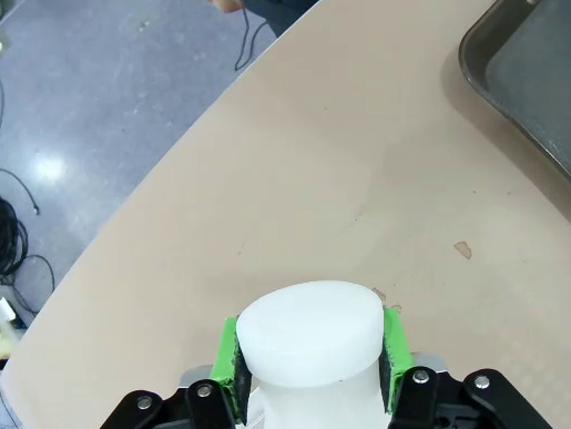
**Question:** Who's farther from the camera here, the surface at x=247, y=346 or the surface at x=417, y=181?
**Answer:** The surface at x=417, y=181 is deeper.

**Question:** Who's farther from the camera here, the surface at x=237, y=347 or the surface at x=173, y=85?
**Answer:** The surface at x=173, y=85 is deeper.

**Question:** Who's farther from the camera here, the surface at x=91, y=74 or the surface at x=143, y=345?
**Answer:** The surface at x=91, y=74 is deeper.

